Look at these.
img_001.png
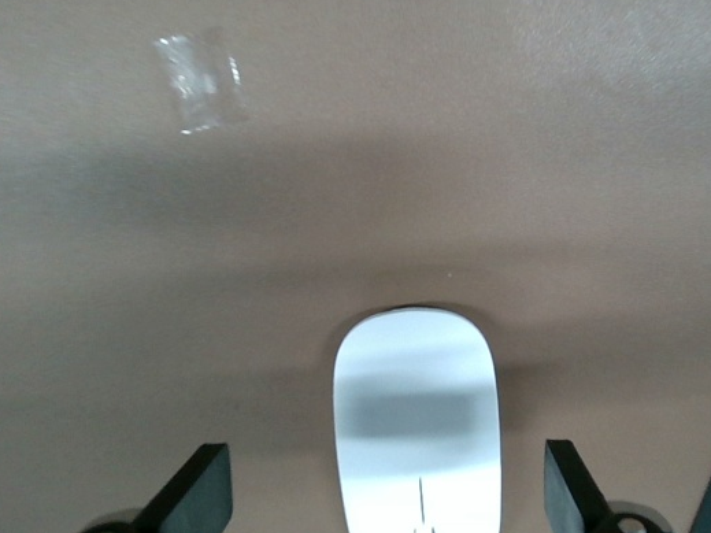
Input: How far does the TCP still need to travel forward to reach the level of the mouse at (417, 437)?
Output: 2.6 centimetres
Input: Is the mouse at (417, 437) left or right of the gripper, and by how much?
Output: 0.8 centimetres to the right
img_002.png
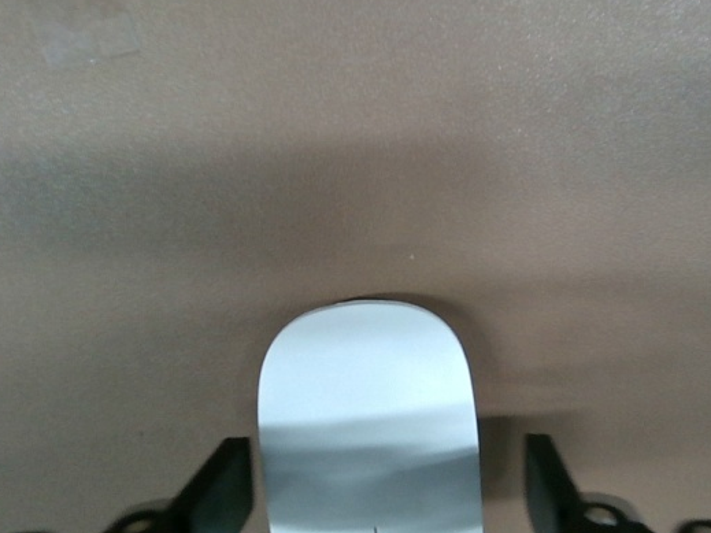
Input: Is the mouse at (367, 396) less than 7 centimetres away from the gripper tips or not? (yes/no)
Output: yes
